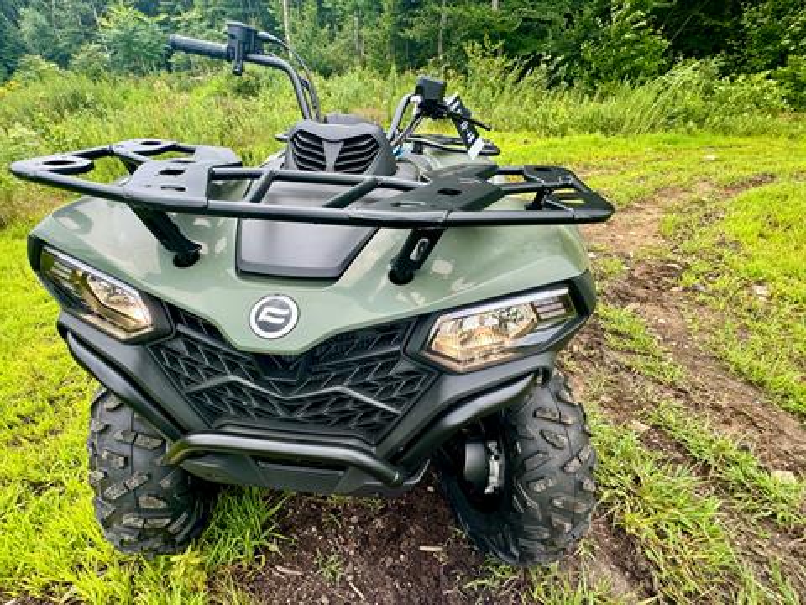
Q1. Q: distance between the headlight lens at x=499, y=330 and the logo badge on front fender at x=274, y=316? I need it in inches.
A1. ~14.8 inches

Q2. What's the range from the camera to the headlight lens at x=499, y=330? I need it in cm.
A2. ~100.2 centimetres

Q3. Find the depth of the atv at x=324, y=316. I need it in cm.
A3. ~94.0 centimetres

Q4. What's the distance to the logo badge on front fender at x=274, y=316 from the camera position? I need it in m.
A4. ~0.941 metres

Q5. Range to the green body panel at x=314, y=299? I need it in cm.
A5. ~95.7 centimetres

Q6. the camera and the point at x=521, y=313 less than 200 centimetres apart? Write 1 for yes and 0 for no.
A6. 1

